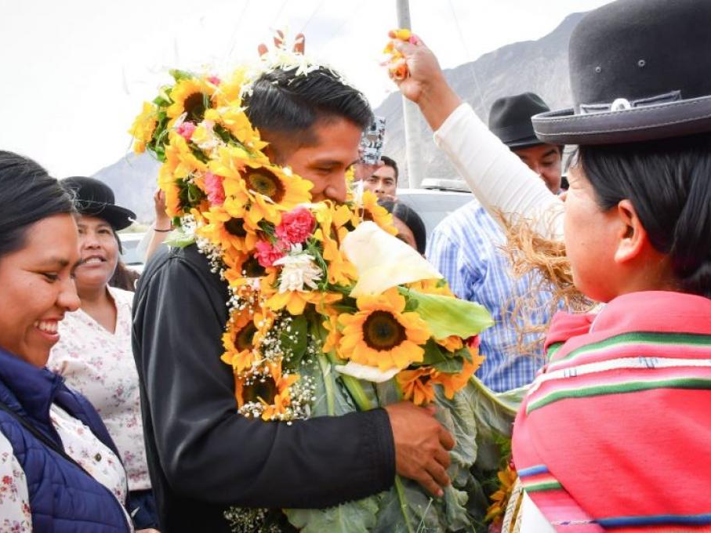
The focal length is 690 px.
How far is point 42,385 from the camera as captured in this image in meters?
1.78

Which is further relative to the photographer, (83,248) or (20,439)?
(83,248)

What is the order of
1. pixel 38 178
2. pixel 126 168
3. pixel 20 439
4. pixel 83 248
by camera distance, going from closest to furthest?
1. pixel 20 439
2. pixel 38 178
3. pixel 126 168
4. pixel 83 248

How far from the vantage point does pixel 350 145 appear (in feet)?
7.06

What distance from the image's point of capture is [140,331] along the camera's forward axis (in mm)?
1949

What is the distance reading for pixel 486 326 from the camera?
1871mm

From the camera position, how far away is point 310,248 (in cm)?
188

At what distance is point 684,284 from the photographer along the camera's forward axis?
3.93 ft

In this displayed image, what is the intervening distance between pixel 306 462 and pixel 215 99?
1.07m

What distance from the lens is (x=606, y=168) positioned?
121 cm

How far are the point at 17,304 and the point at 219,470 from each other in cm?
69

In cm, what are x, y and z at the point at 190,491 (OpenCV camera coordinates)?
(-42, 57, 174)

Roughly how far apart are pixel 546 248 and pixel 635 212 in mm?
504

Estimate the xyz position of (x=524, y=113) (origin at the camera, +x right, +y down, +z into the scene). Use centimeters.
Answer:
(96, -87, 392)

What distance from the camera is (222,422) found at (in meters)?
1.72

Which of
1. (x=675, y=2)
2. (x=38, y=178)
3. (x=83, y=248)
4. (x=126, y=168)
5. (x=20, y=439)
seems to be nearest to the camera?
(x=675, y=2)

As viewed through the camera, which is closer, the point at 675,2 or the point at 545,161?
the point at 675,2

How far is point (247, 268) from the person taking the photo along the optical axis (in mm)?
1943

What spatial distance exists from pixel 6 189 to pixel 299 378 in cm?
93

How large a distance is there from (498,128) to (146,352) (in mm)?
2710

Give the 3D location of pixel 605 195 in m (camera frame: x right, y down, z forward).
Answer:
(0.43, -0.12, 1.21)

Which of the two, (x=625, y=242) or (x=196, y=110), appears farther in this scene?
(x=196, y=110)

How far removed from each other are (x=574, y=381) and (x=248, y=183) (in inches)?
43.7
